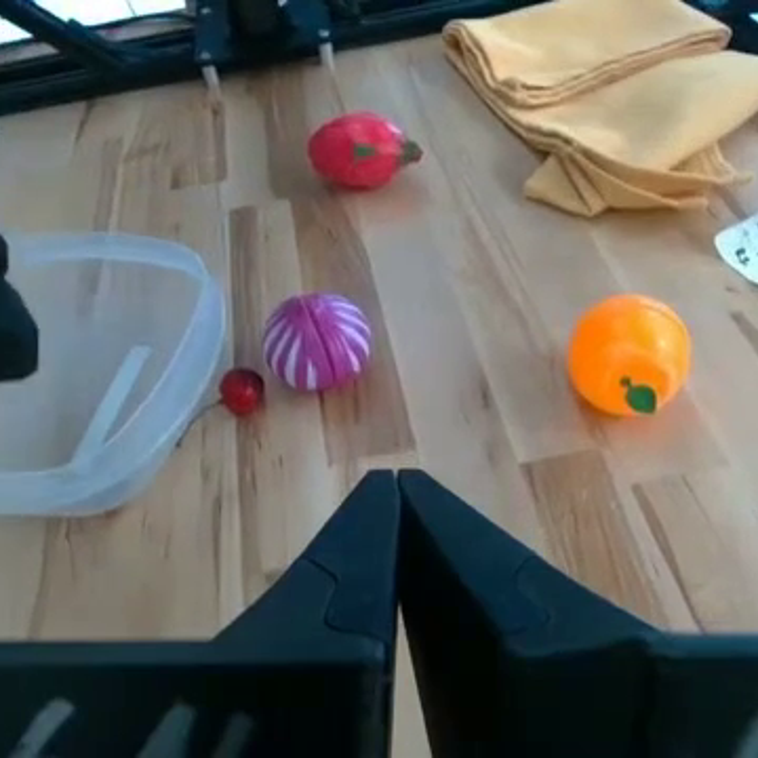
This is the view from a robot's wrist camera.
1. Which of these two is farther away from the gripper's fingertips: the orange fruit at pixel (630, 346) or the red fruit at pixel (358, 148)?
The red fruit
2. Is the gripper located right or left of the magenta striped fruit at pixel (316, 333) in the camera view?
Right
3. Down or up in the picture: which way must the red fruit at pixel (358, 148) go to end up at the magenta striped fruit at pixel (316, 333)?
Down
